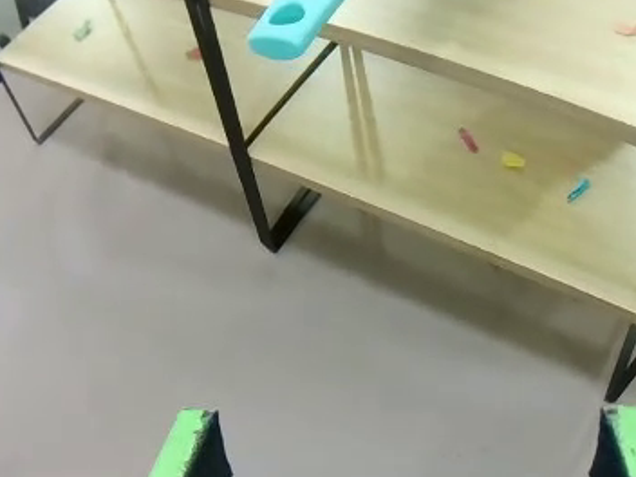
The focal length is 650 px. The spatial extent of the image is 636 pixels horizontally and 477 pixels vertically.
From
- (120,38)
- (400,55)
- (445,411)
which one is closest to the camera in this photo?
(400,55)

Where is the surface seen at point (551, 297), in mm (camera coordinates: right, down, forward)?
(246, 62, 657)

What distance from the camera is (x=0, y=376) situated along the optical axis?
677 mm

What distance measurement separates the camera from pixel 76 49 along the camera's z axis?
2.406 feet

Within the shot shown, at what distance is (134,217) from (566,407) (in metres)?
0.54

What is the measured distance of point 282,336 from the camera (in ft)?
2.19

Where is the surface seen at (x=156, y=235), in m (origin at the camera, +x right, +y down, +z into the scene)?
(-0.192, -0.004, 0.761)

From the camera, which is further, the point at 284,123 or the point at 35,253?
the point at 35,253

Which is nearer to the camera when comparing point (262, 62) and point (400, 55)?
point (400, 55)

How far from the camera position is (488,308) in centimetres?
65.9

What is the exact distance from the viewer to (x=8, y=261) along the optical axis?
769mm

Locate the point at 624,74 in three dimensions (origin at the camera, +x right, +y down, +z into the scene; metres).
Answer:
(0.187, -0.103, 0.364)

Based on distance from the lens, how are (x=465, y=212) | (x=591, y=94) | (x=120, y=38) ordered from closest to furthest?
(x=591, y=94) → (x=465, y=212) → (x=120, y=38)

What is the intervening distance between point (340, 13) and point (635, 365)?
0.38 meters

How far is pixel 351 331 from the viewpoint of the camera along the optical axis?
0.66 metres

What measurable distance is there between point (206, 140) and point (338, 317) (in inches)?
8.85

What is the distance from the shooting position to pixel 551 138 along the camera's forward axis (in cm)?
56.9

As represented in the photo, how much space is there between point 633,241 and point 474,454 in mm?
245

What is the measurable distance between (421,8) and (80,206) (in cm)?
55.0

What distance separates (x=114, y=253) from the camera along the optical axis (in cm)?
75.5

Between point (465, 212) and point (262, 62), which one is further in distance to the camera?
point (262, 62)

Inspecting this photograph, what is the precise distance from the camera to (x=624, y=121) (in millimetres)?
342

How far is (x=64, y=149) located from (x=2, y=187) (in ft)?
0.34
